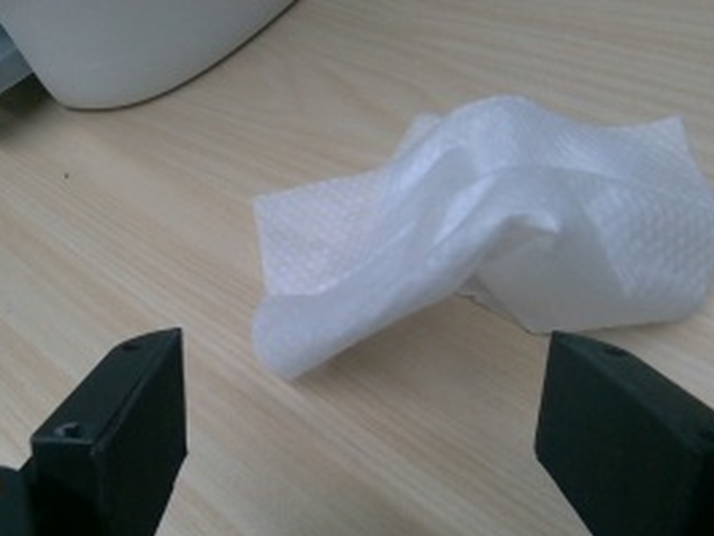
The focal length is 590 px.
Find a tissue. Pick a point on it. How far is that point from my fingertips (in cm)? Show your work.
Where the fingertips would meet: pixel (351, 359), depth ≈ 11.2 cm
Tissue: pixel (504, 231), depth ≈ 11.3 cm
Forward = object depth - fingertip depth = 11.3 - 11.2 = 0.1 cm
Right of the fingertips ≈ 2.9 cm
Down from the fingertips ≈ -2.4 cm
Straight-line distance = √(forward² + right² + down²) = √(0.1² + 2.9² + (-2.4)²) = 3.8 cm
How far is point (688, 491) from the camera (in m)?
0.07
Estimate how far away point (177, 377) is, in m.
0.10
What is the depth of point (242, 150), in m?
0.21
